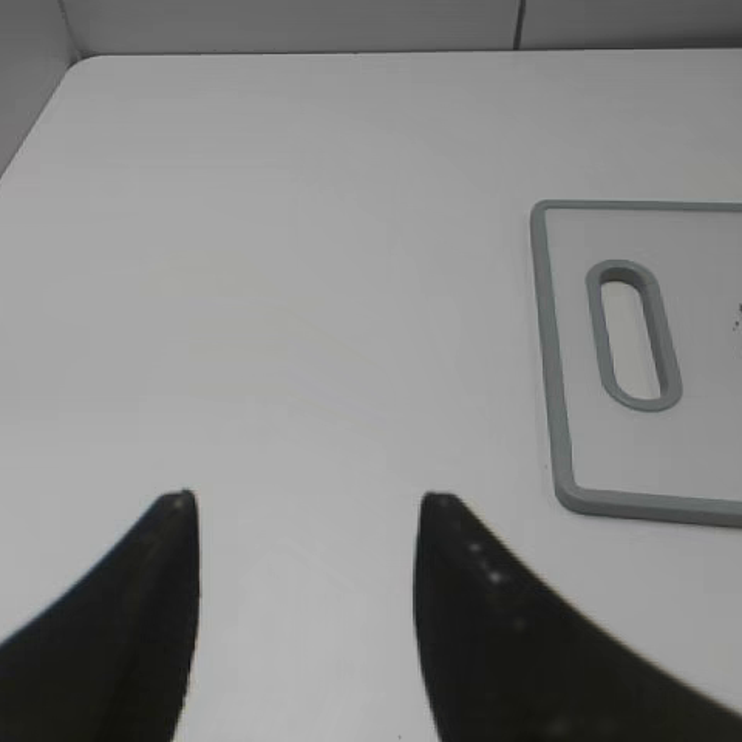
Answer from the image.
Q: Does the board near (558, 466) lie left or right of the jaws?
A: right
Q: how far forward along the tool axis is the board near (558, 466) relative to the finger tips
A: ~22.7 centimetres
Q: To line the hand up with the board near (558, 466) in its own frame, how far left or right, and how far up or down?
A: right by 12.7 centimetres; down by 11.1 centimetres
